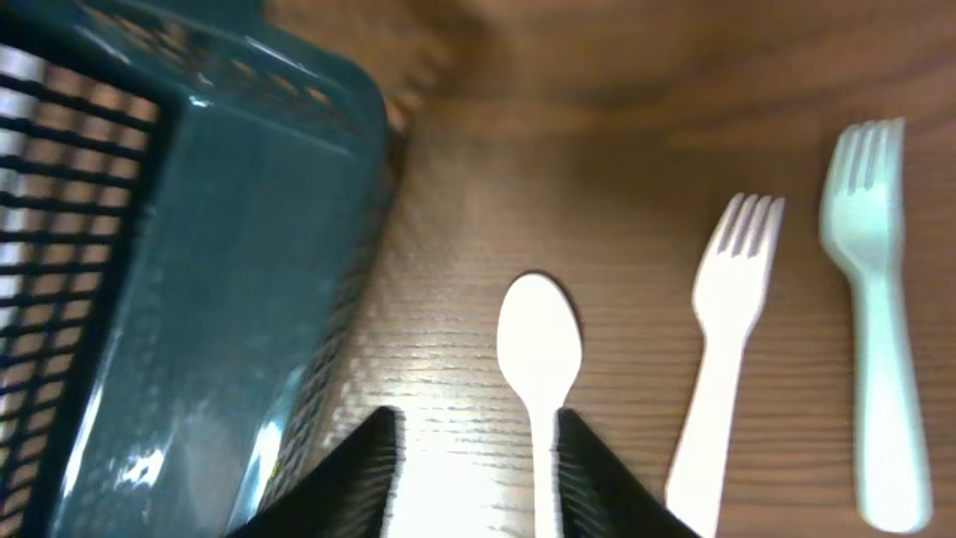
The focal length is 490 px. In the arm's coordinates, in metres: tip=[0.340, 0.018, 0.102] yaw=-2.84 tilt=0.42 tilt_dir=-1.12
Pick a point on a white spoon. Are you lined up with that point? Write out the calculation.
White spoon: pixel (539, 335)
Spot straight below the gripper: (492, 347)
Gap right in the image ≈ 0.020 m
Gap up in the image ≈ 0.005 m
Image right, in the arm's axes = (cos(yaw), sin(yaw)) = (cos(-2.84), sin(-2.84)) = (-0.955, -0.297)
Image up, in the arm's axes = (-sin(yaw), cos(yaw)) = (0.297, -0.955)
Move = gap right × image right + gap up × image up = 0.020 × (-0.955, -0.297) + 0.005 × (0.297, -0.955) = (-0.018, -0.011) m
Goal = tip + move = (0.340, 0.018) + (-0.018, -0.011) = (0.322, 0.007) m
Length of the move = √((-0.018)² + (-0.011)²) = 0.021 m
Lined up (within 0.02 m)? 0.021 ≥ 0.02, so no
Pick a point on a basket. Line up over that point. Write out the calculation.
Basket: pixel (197, 189)
Spot straight below the gripper: (492, 347)
Gap right in the image ≈ -0.130 m
Gap up in the image ≈ 0.067 m
Image right, in the arm's axes = (cos(yaw), sin(yaw)) = (cos(-2.84), sin(-2.84)) = (-0.955, -0.297)
Image up, in the arm's axes = (-sin(yaw), cos(yaw)) = (0.297, -0.955)
Move = gap right × image right + gap up × image up = -0.130 × (-0.955, -0.297) + 0.067 × (0.297, -0.955) = (0.144, -0.025) m
Goal = tip + move = (0.340, 0.018) + (0.144, -0.025) = (0.484, -0.007) m
Length of the move = √(0.144² + (-0.025)²) = 0.146 m
Lined up to begin with (within 0.02 m)? 0.146 ≥ 0.02, so no
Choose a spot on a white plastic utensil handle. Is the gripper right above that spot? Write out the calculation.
White plastic utensil handle: pixel (894, 490)
Spot straight below the gripper: (492, 347)
Gap right in the image ≈ 0.162 m
Gap up in the image ≈ -0.056 m
Image right, in the arm's axes = (cos(yaw), sin(yaw)) = (cos(-2.84), sin(-2.84)) = (-0.955, -0.297)
Image up, in the arm's axes = (-sin(yaw), cos(yaw)) = (0.297, -0.955)
Move = gap right × image right + gap up × image up = 0.162 × (-0.955, -0.297) + (-0.056) × (0.297, -0.955) = (-0.171, 0.005) m
Goal = tip + move = (0.340, 0.018) + (-0.171, 0.005) = (0.169, 0.023) m
Length of the move = √((-0.171)² + 0.005²) = 0.171 m
Lined up (within 0.02 m)? 0.171 ≥ 0.02, so no
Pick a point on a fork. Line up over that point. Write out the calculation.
Fork: pixel (738, 254)
Spot straight below the gripper: (492, 347)
Gap right in the image ≈ 0.098 m
Gap up in the image ≈ 0.040 m
Image right, in the arm's axes = (cos(yaw), sin(yaw)) = (cos(-2.84), sin(-2.84)) = (-0.955, -0.297)
Image up, in the arm's axes = (-sin(yaw), cos(yaw)) = (0.297, -0.955)
Move = gap right × image right + gap up × image up = 0.098 × (-0.955, -0.297) + 0.040 × (0.297, -0.955) = (-0.082, -0.067) m
Goal = tip + move = (0.340, 0.018) + (-0.082, -0.067) = (0.258, -0.049) m
Length of the move = √((-0.082)² + (-0.067)²) = 0.106 m
Lined up to begin with (within 0.02 m)? 0.106 ≥ 0.02, so no
